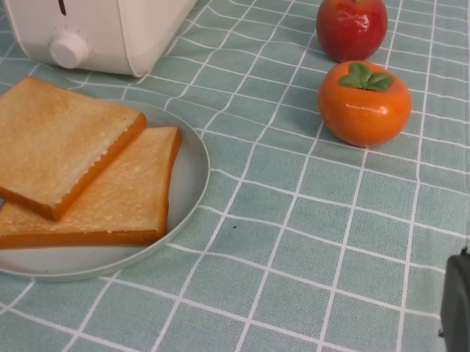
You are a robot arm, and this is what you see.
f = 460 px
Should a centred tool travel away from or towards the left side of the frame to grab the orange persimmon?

Away from

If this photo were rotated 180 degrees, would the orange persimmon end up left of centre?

Yes

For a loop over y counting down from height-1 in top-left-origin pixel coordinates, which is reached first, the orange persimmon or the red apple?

The orange persimmon

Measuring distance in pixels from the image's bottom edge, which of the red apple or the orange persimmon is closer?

The orange persimmon

